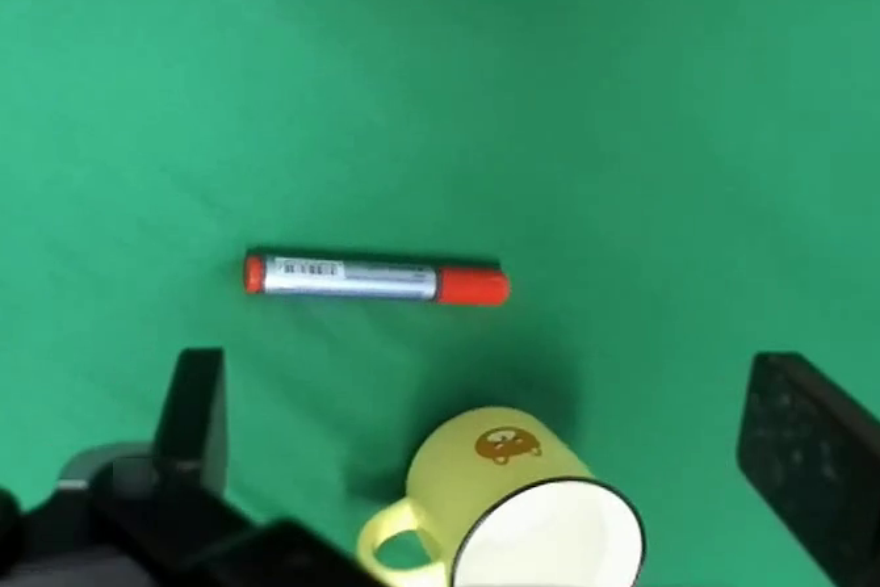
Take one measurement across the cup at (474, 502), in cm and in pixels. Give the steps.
Physical size ≈ 11.4 cm
Edge pixels: (387, 506), (623, 497)
Size in pixels = √((623 - 387)² + (506 - 497)²) = 236 px
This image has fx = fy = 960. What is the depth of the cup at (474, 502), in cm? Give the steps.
Depth = focal length × physical size / size in pixels = 960 × 11.4 / 236 = 46.4 cm
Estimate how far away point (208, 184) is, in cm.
42.9
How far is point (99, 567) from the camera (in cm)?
11.2
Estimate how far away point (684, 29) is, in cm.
45.6
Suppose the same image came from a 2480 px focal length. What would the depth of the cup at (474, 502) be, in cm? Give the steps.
Depth = focal length × physical size / size in pixels = 2480 × 11.4 / 236 = 119.8 cm
